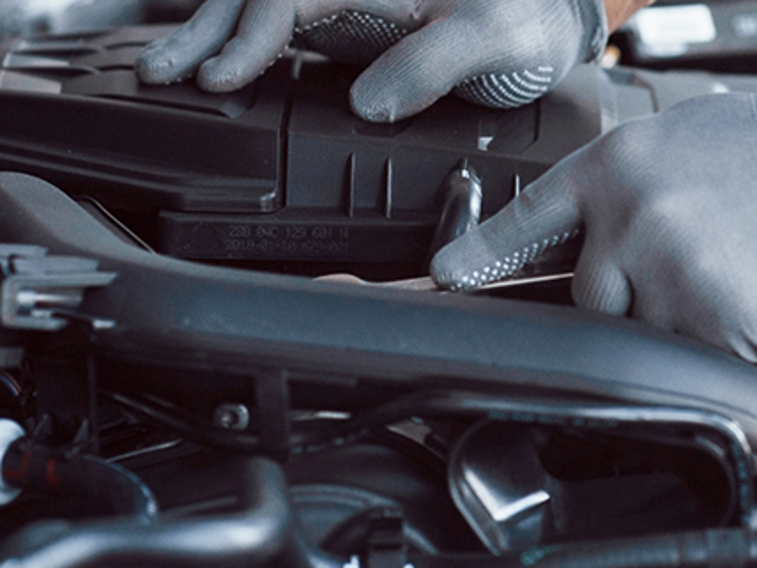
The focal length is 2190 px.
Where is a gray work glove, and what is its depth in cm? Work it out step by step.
Pixel: (400, 22)
Edge pixels: (145, 50), (602, 11)
Apparent size = √((602 − 145)² + (50 − 11)²) = 459 px
True size ≈ 19.3 cm
Distance = focal length × true size / apparent size = 2190 × 19.3 / 459 = 92.1 cm
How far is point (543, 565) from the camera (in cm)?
68.9
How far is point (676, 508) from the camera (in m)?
0.755
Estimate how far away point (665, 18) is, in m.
1.159
